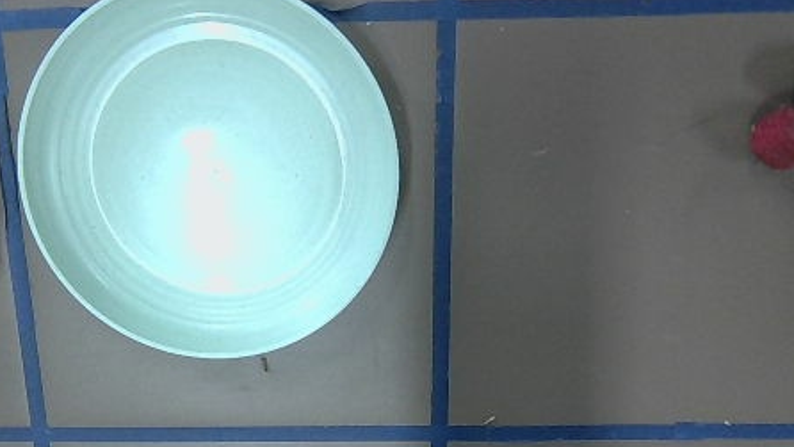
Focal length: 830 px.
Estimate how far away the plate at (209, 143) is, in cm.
42.7
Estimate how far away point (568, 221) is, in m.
0.453
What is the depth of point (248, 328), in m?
0.459
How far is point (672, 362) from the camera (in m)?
0.474
